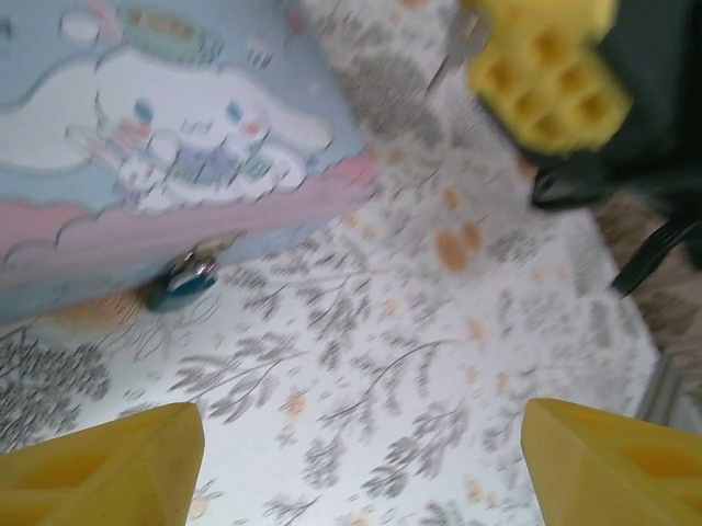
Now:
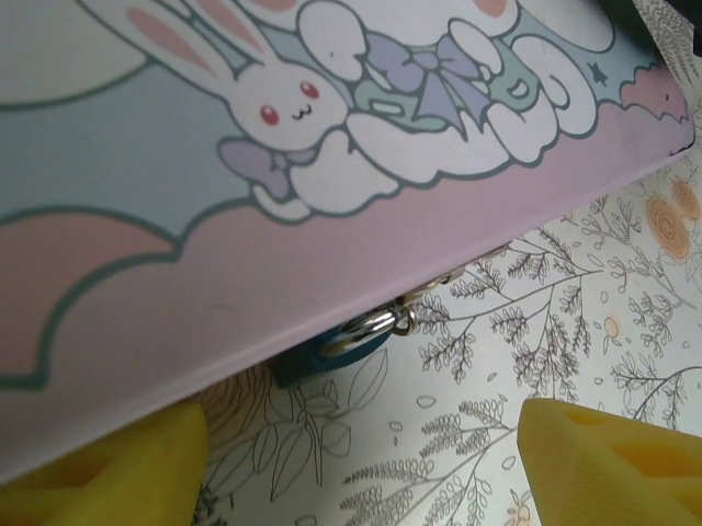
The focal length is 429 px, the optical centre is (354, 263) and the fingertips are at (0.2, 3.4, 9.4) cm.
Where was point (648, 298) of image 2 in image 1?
[423, 294]
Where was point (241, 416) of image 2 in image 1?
[122, 315]
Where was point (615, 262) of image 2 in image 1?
[401, 268]
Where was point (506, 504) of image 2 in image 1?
[288, 393]
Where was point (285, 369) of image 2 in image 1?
[151, 297]
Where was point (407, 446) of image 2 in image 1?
[225, 349]
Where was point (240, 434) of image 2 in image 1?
[120, 324]
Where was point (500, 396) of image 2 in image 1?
[295, 333]
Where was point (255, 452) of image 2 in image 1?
[128, 334]
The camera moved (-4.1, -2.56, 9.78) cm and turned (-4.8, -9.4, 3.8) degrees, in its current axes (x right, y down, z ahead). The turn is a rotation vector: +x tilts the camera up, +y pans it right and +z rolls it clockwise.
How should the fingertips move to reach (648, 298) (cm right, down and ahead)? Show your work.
Same point in image 1: (423, 294)
Lens distortion: small
Without the rotation = (423, 294) rotated by (4.8, 9.4, -3.8) degrees = (498, 251)
Disparity in x = 498 - 648 = -150 px
Pixels from centre = 498 - 354 = 144 px
Depth = (focal length × move right - pixels from centre × move ahead) / disparity = (429 × (-4.1) - 144 × 9.78) / (-150) = (-1758.9 - 1408.32) / (-150) = -3167.22 / (-150) = 21.1 cm
Right of the camera ≈ 14.7 cm
Down from the camera ≈ 1.7 cm
From the fingertips = (right, down, depth) - fingertips = (14.7, 1.7, 21.1) - (0.2, 3.4, 9.4) = (14.5, -1.7, 11.7) cm
Between the fingers? no
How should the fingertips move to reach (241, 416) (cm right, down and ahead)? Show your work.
Same point in image 1: (122, 315)
Lens distortion: small
Without the rotation = (122, 315) rotated by (4.8, 9.4, -3.8) degrees = (210, 288)
Disparity in y = 288 - 416 = -128 px
Pixels from centre = 288 - 263 = 25 px
Depth = (focal length × move down - pixels from centre × move ahead) / disparity = (429 × (-2.56) - 25 × 9.78) / (-128) = (-1098.24 - 244.5) / (-128) = -1342.74 / (-128) = 10.5 cm
Right of the camera = (x - centre x) × depth / focal length = (241 - 354) × 10.5 / 429 = -2.8 cm
Down from the camera = (y - centre y) × depth / focal length = (416 - 263) × 10.5 / 429 = 3.7 cm
From the fingertips = (right, down, depth) - fingertips = (-2.8, 3.7, 10.5) - (0.2, 3.4, 9.4) = (-3.0, 0.3, 1.1) cm
Between the fingers? maybe
